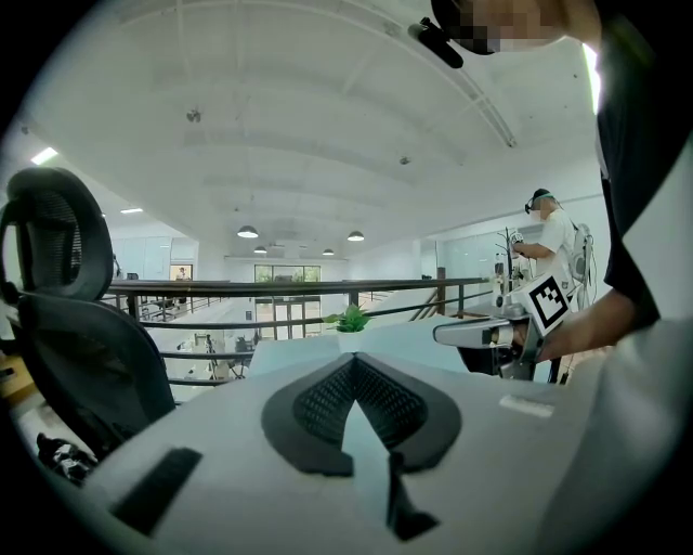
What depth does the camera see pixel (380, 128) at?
2.378 meters

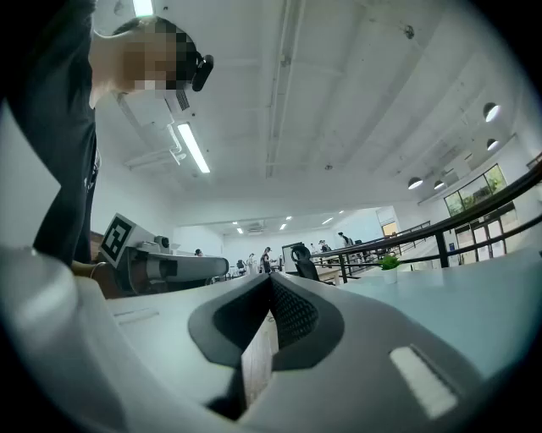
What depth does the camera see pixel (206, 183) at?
3.663 meters

